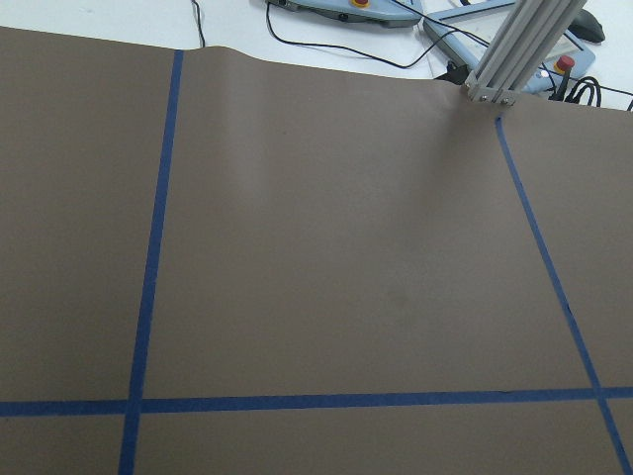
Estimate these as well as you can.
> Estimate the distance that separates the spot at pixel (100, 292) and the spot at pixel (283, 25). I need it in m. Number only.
0.586
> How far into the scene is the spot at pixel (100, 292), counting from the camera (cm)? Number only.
36.7
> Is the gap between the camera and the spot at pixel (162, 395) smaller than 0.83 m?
yes
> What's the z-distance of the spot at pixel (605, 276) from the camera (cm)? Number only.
49.3
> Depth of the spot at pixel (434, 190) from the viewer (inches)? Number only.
19.8
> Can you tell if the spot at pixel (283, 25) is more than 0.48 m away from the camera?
yes
